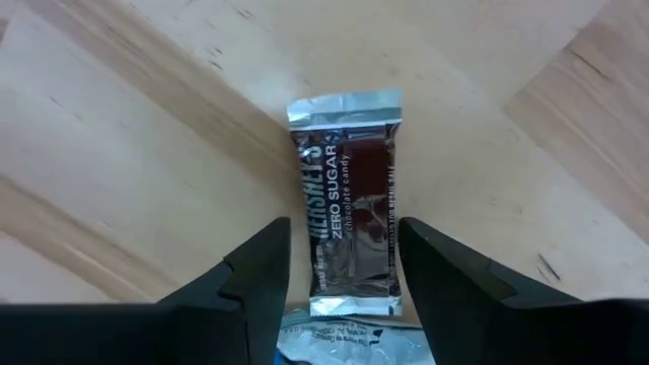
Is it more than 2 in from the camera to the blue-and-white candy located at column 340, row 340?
Yes
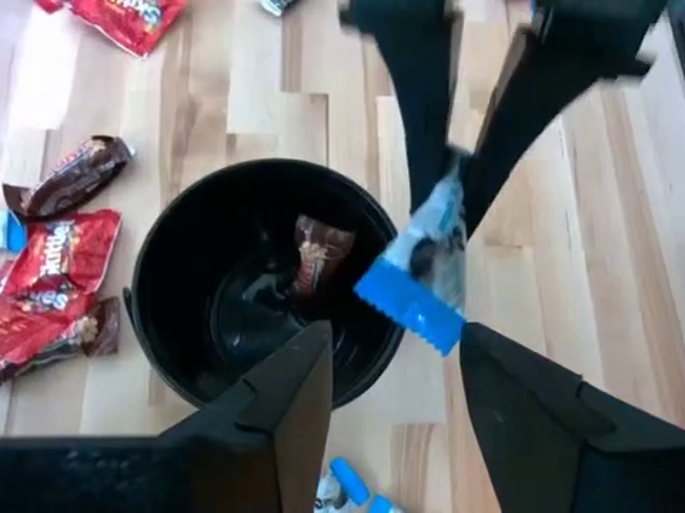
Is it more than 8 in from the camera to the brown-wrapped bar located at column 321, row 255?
Yes
